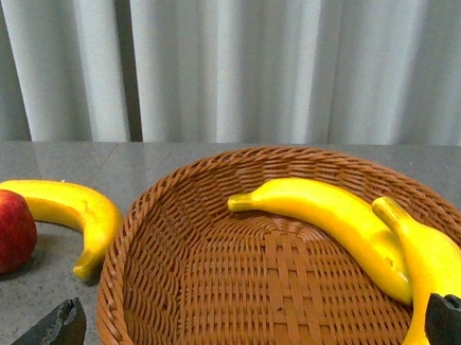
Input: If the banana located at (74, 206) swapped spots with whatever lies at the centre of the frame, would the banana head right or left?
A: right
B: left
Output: A
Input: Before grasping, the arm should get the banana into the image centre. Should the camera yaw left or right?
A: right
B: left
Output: B
